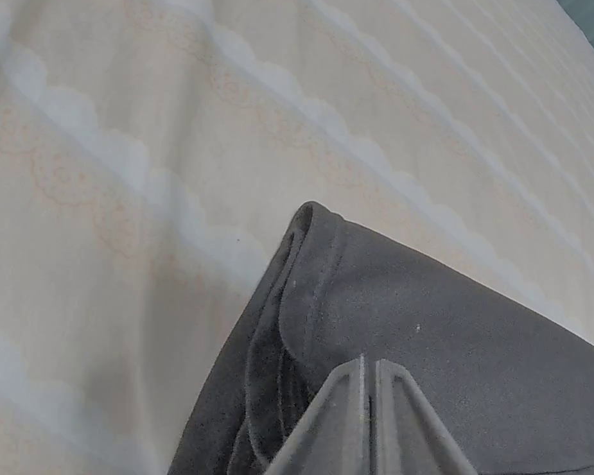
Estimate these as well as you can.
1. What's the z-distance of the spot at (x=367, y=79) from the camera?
Around 0.176 meters.
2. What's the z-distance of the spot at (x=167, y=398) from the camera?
Around 0.101 meters.
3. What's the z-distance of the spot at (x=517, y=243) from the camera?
Around 0.192 meters.
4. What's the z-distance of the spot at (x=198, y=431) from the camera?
Around 0.098 meters.
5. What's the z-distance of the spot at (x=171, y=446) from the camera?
Around 0.097 meters.
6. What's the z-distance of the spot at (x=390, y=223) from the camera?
Around 0.155 meters.
